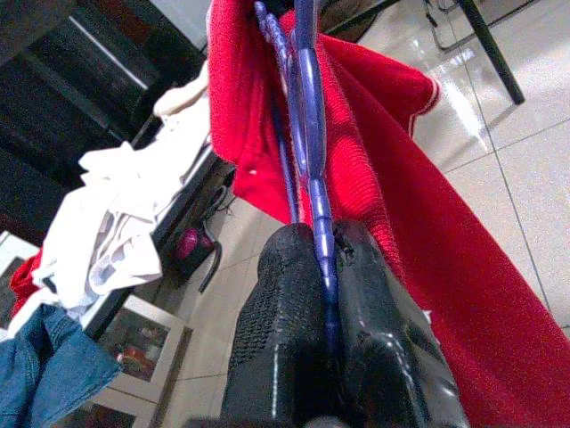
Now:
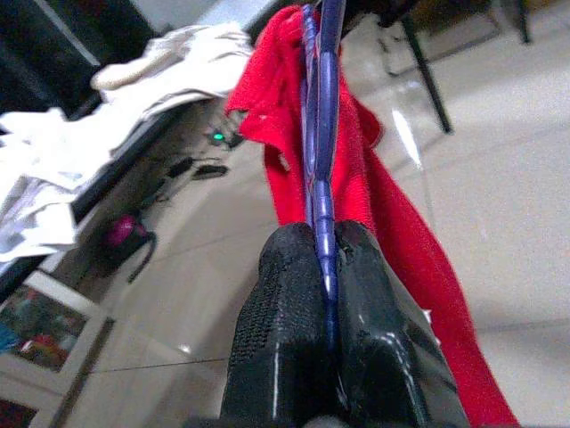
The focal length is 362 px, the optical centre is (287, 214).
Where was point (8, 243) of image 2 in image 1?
[102, 276]
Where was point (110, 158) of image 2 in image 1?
[182, 185]
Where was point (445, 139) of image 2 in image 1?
[517, 111]
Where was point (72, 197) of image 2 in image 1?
[152, 227]
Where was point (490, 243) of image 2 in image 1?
out of view
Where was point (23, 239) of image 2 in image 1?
[114, 270]
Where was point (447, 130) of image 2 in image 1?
[518, 100]
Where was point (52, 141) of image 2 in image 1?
[127, 174]
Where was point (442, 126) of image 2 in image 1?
[511, 97]
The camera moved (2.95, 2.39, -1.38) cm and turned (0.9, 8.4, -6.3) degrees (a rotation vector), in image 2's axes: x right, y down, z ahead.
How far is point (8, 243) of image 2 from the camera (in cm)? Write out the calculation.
Match in image 1: (102, 276)
Lens distortion: small
Without the rotation = (102, 276) rotated by (-0.9, -8.4, 6.3) degrees = (22, 262)
Parallax in y = 262 - 243 = 19 px
Pixels from centre = 262 - 214 = 48 px
Depth = (focal length · move down - pixels from centre · move ahead) / parallax = (362 · 2.39 - 48 · (-1.38)) / 19 = (865.18 - (-66.24)) / 19 = 931.42 / 19 = 49.0 cm
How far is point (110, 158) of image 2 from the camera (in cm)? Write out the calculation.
Match in image 1: (182, 185)
Lens distortion: small
Without the rotation = (182, 185) rotated by (-0.9, -8.4, 6.3) degrees = (126, 174)
Parallax in x = 126 - 110 = 16 px
Pixels from centre = 126 - 287 = -161 px
Depth = (focal length · move right - pixels from centre · move ahead) / parallax = (362 · 2.95 - (-161) · (-1.38)) / 16 = (1067.9 - 222.18) / 16 = 845.72 / 16 = 52.9 cm
